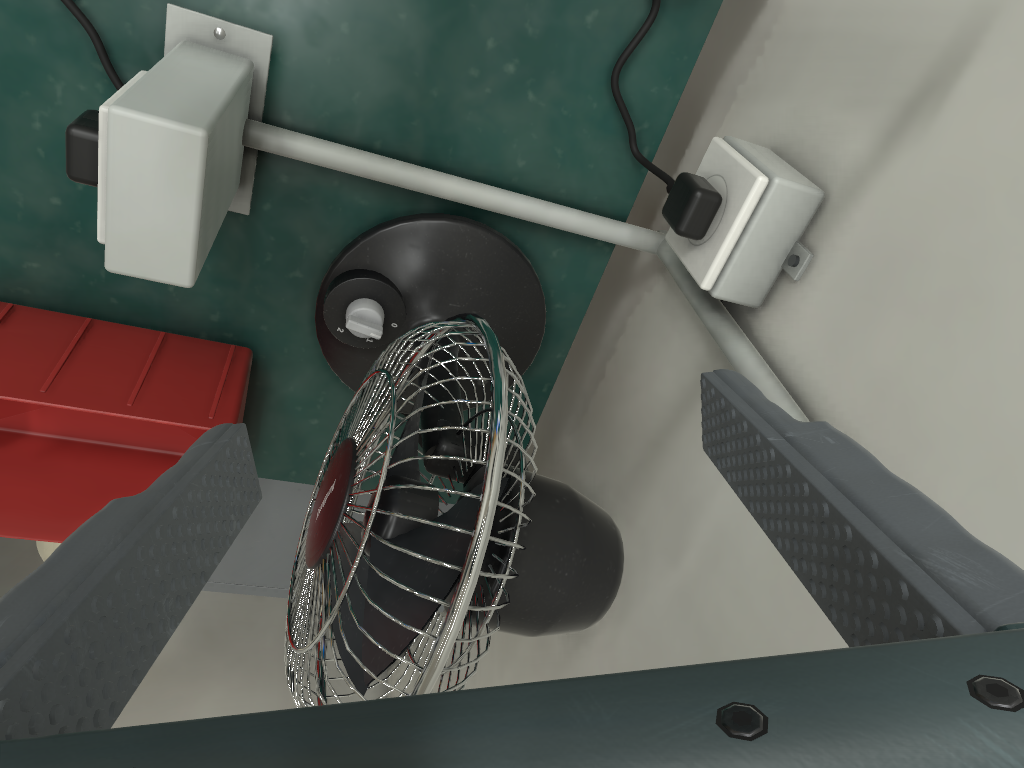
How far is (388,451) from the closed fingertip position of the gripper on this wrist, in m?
0.167

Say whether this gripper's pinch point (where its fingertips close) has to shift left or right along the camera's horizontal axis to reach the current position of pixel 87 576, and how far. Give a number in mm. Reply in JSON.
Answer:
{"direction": "left", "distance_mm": 66}

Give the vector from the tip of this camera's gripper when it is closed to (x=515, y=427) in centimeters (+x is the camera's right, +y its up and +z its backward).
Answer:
(1.2, -1.1, -22.2)

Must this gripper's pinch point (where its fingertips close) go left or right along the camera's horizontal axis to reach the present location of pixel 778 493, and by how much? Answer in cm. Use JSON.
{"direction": "right", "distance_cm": 6.5}

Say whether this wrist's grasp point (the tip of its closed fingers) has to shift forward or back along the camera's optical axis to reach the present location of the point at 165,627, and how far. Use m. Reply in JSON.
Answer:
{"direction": "back", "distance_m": 0.061}

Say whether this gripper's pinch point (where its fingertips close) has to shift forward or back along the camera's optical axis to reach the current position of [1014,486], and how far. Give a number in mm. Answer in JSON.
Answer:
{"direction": "forward", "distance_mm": 107}

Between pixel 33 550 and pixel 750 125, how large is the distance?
1.579 m

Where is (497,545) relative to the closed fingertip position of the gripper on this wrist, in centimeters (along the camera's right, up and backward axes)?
(0.1, -8.0, -21.5)

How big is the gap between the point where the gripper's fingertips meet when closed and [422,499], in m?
0.233

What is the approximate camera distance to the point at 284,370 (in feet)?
2.231

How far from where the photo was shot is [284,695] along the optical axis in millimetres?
1403

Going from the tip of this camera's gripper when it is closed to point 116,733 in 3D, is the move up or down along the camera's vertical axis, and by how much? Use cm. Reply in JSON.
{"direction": "down", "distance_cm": 2.1}

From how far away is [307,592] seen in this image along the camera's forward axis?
1.361 ft

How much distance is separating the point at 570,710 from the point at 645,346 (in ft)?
2.011

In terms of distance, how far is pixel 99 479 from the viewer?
66.3 centimetres

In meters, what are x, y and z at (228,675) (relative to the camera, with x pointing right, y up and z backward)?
(-0.551, -0.566, -1.400)

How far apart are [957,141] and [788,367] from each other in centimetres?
15.9

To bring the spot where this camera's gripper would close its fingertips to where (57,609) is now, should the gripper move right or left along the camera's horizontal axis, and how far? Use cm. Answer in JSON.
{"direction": "left", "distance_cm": 6.6}

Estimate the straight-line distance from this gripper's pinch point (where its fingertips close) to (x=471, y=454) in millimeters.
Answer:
288

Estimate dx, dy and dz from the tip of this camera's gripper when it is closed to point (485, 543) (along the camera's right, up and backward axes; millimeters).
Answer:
(-2, -57, -116)
